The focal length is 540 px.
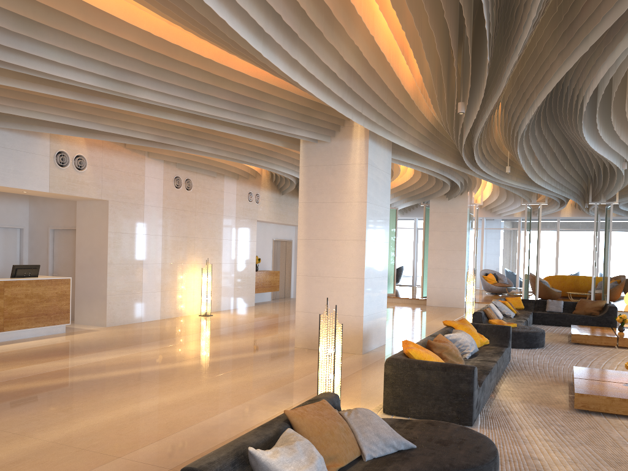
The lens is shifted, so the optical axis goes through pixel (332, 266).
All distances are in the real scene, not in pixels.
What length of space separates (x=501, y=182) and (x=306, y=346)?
705 cm

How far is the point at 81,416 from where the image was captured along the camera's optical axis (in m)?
5.24

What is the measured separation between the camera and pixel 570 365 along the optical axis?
8478 millimetres

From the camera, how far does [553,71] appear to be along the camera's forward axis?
224 inches

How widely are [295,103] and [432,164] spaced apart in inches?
174

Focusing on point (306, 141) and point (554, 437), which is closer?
point (554, 437)

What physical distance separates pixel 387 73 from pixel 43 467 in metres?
5.75

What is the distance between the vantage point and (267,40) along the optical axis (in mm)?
5230

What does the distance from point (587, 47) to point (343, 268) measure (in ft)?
16.7

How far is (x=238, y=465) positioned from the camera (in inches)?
111

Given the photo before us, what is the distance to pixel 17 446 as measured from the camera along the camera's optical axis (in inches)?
174

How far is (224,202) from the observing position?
14.8 meters

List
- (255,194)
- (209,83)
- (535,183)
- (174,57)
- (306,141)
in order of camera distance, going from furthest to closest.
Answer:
(255,194) > (535,183) > (306,141) > (209,83) > (174,57)

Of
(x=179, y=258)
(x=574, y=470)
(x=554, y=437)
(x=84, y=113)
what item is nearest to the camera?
(x=574, y=470)

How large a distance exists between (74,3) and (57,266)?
27.0ft

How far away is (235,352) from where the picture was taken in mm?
8815

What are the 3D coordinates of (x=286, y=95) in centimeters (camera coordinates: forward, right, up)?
(780, -67, 246)

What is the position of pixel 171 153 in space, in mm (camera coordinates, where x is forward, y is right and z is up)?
(12302, -3652, 2562)

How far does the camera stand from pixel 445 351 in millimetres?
6281

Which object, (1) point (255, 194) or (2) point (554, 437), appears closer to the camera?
(2) point (554, 437)

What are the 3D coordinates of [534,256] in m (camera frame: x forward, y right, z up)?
(24.08, 8.93, 0.48)

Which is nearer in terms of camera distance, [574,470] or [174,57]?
[574,470]

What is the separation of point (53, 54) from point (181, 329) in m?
6.47
